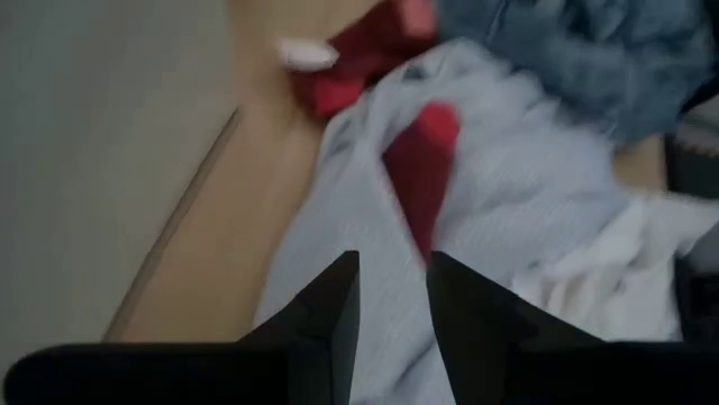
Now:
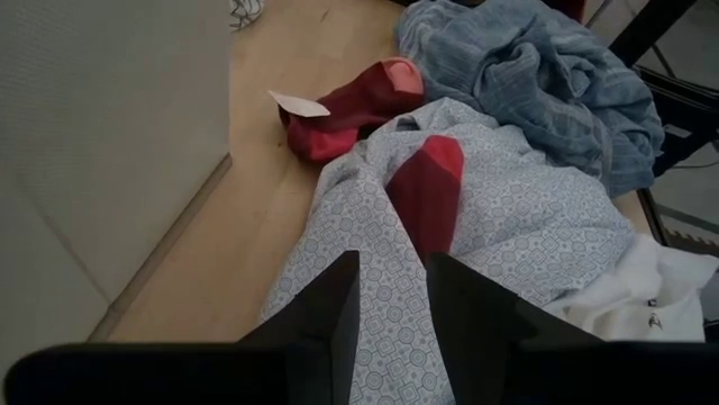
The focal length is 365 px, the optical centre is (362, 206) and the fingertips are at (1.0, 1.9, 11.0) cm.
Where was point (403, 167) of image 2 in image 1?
[399, 137]
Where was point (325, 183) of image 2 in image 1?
[327, 145]
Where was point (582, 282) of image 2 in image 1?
[559, 252]
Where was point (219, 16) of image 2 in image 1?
out of view
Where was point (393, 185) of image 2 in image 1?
[389, 154]
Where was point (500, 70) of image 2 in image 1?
[518, 12]
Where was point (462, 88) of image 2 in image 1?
[479, 26]
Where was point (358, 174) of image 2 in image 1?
[355, 146]
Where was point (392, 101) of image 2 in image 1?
[402, 43]
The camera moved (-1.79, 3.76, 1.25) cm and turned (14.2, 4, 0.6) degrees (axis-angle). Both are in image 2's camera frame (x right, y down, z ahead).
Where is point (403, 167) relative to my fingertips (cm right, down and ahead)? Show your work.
Same point in image 1: (399, 137)
Lens distortion: small
Corrected for the turn = (399, 137) rotated by (-14.2, -4, -0.6) degrees = (373, 228)
Disparity in y = 228 - 167 = 61 px
Pixels from centre = 228 - 206 = 22 px
Depth = (focal length × move down - pixels from centre × move ahead) / disparity = (365 × 3.76 - 22 × 1.25) / 61 = (1372.4 - 27.5) / 61 = 1344.9 / 61 = 22.0 cm
Right of the camera = (x - centre x) × depth / focal length = (403 - 362) × 22.0 / 365 = 2.5 cm
Down from the camera = (y - centre y) × depth / focal length = (167 - 206) × 22.0 / 365 = -2.4 cm
From the fingertips = (right, down, depth) - fingertips = (2.5, -2.4, 22.0) - (1.0, 1.9, 11.0) = (1.5, -4.3, 11.0) cm
Is that point where the fingertips would close? no
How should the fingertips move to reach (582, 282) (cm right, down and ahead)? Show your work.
Same point in image 1: (559, 252)
Lens distortion: small
Corrected for the turn = (559, 252) rotated by (-14.2, -4, -0.6) degrees = (539, 343)
Disparity in y = 343 - 282 = 61 px
Pixels from centre = 343 - 206 = 137 px
Depth = (focal length × move down - pixels from centre × move ahead) / disparity = (365 × 3.76 - 137 × 1.25) / 61 = (1372.4 - 171.25) / 61 = 1201.15 / 61 = 19.7 cm
Right of the camera ≈ 12.0 cm
Down from the camera ≈ 4.2 cm
From the fingertips = (right, down, depth) - fingertips = (12.0, 4.2, 19.7) - (1.0, 1.9, 11.0) = (11.0, 2.3, 8.7) cm
Is that point where the fingertips would close? no
